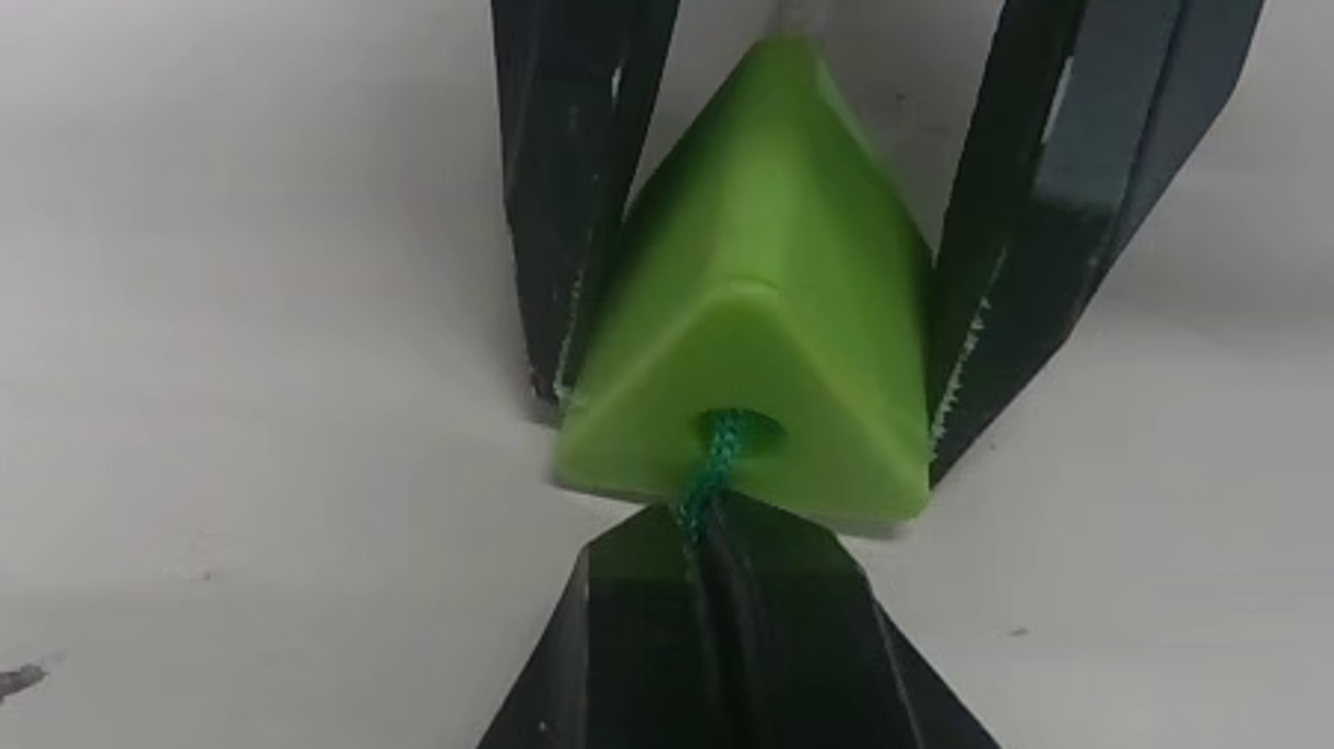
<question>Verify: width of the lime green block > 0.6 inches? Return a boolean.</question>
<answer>True</answer>
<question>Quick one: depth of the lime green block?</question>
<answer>3.4 inches</answer>
